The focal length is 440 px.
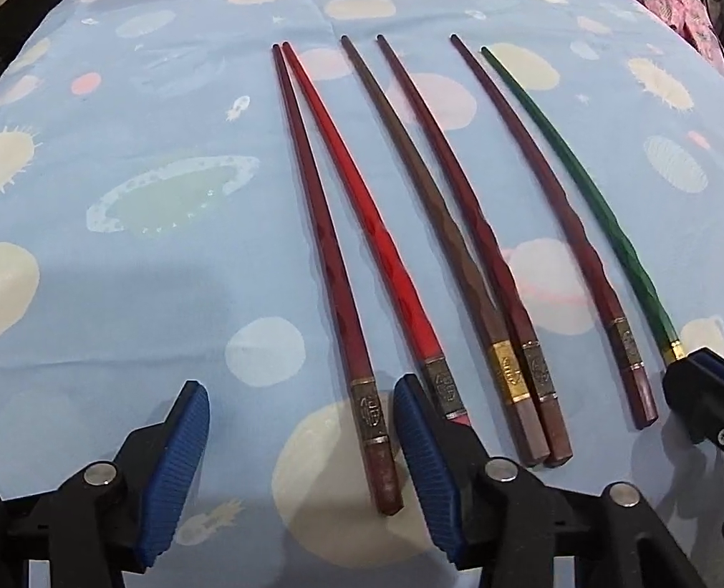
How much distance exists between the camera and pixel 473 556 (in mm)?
67

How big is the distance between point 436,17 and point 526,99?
10.5 cm

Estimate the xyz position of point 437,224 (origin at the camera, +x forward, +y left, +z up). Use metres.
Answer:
(0.161, -0.029, 0.025)

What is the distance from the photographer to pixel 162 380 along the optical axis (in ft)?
0.405

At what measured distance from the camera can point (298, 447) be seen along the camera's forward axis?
0.118 m

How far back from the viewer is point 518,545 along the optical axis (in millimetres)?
60

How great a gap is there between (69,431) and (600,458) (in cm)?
16.8

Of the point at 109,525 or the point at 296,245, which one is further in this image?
the point at 296,245

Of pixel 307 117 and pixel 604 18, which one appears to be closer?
pixel 307 117

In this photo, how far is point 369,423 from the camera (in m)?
0.122

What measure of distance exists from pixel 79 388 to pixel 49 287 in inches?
1.81

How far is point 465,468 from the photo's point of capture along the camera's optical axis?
3.23 inches

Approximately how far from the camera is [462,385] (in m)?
0.131

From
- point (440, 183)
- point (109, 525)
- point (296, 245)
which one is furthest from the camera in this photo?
point (440, 183)

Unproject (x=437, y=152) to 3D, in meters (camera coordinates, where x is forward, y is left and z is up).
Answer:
(0.181, -0.033, 0.060)

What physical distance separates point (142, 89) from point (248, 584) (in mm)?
234

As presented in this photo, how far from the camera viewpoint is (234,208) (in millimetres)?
160

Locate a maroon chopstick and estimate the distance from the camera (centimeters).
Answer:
(485, 238), 15.7 centimeters
